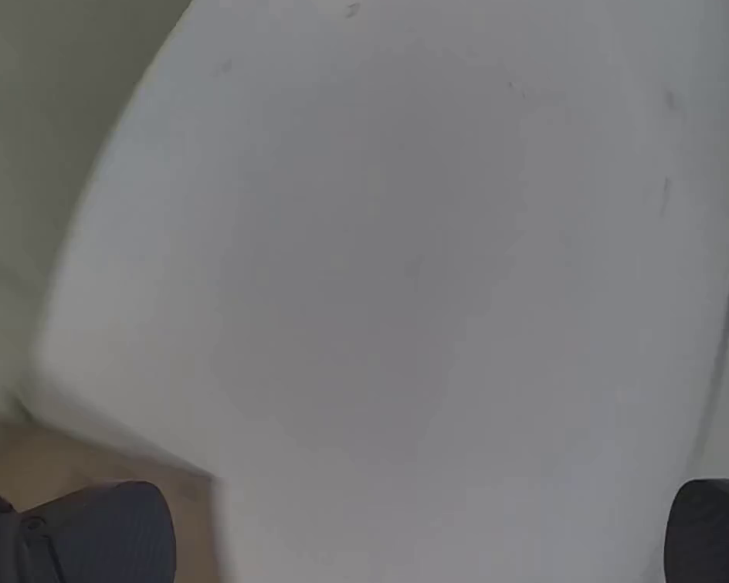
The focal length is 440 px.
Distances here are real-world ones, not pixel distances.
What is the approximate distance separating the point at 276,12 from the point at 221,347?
0.863 m

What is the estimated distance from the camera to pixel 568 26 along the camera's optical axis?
1.373 metres

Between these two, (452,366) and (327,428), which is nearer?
(327,428)

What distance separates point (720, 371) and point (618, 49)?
161.5cm

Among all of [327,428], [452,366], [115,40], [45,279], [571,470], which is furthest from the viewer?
[571,470]

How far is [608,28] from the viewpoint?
1.459m

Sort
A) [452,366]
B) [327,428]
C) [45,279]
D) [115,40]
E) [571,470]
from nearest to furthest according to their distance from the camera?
[115,40] → [45,279] → [327,428] → [452,366] → [571,470]

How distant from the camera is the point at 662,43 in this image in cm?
160.4

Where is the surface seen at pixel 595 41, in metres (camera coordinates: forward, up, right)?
(1.421, 1.023, 0.911)

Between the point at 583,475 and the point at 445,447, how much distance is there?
60.3cm

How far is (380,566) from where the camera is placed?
1066mm

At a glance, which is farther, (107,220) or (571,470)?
(571,470)

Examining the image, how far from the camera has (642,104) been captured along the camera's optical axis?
1515 mm

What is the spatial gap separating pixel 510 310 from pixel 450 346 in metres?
0.225

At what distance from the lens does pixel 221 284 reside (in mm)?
974

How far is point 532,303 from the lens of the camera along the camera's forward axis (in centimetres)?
126.5

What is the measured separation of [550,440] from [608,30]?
1.680 meters

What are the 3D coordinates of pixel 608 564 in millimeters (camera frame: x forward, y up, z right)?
(1374, -1129, 957)

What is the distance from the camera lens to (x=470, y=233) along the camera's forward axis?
1198 mm

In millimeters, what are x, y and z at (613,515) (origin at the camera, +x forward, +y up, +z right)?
(1380, -889, 943)

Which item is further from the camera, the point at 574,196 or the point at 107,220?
the point at 574,196

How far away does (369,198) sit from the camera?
3.604 feet

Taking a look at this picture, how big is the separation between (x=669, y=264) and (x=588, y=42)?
0.990 m
